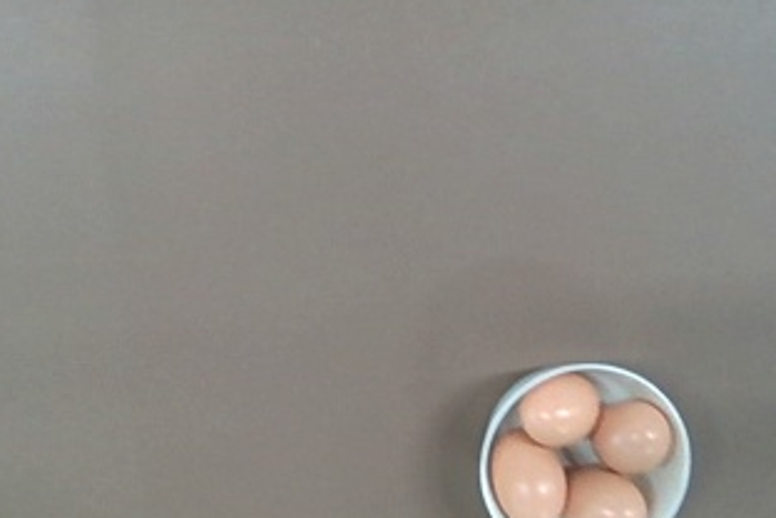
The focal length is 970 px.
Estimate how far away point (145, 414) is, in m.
0.573
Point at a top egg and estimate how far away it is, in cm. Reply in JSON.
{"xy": [560, 409], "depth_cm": 53.0}
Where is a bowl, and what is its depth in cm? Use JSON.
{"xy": [665, 489], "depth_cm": 54.5}
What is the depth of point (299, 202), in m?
0.558
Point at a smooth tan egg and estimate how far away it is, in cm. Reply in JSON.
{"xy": [526, 471], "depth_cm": 53.8}
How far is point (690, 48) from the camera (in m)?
0.552
